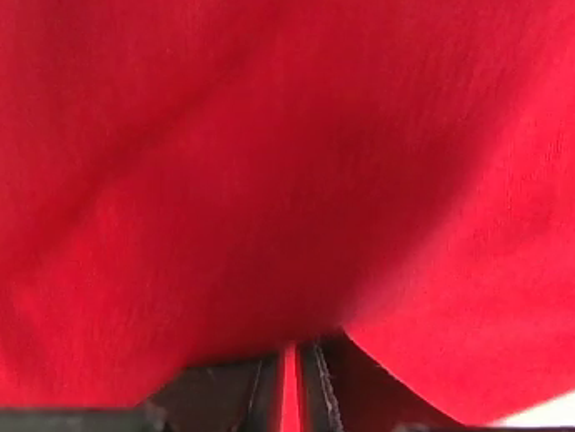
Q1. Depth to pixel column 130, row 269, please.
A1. 11.8 centimetres.

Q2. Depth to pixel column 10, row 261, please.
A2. 11.7 centimetres.

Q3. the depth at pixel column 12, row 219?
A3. 11.2 centimetres.

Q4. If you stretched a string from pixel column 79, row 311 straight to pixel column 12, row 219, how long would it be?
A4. 2.2 centimetres.

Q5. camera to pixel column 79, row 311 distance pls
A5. 12.2 centimetres.

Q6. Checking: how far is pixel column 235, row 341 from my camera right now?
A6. 11.3 centimetres.

